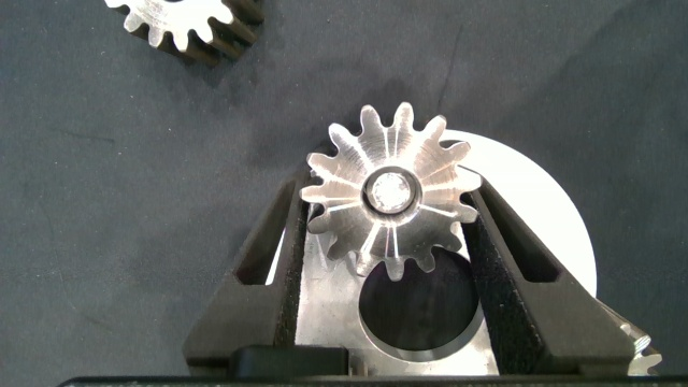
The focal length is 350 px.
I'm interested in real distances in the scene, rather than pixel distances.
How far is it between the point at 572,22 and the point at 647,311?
0.122 m

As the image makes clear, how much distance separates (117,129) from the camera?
0.134m

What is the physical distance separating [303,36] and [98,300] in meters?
0.139

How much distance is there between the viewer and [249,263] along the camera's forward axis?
82 millimetres

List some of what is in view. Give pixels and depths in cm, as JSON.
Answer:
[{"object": "round silvery base plate", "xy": [548, 220], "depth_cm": 12.7}, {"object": "larger gear", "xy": [390, 199], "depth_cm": 10.0}, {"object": "black mat", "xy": [97, 194], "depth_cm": 13.9}, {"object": "partly cropped small gear", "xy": [183, 25], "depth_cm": 10.5}]

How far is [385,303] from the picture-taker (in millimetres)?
143

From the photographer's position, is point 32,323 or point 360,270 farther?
point 32,323

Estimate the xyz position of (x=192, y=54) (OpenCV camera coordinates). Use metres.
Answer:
(-0.050, -0.045, 0.111)

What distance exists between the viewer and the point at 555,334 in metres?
0.066

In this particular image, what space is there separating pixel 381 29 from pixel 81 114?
119 millimetres

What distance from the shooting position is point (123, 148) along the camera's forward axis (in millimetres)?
136

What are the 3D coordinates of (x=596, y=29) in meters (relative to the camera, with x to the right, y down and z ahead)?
(0.090, -0.060, 0.125)

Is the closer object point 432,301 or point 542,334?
point 542,334

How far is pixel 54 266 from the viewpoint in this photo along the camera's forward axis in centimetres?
14.5

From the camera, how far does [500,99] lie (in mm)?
130

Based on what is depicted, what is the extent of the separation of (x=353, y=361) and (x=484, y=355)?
0.053 m

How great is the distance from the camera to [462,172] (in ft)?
0.322

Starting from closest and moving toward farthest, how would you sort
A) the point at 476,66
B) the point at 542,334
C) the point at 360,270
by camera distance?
the point at 542,334, the point at 360,270, the point at 476,66
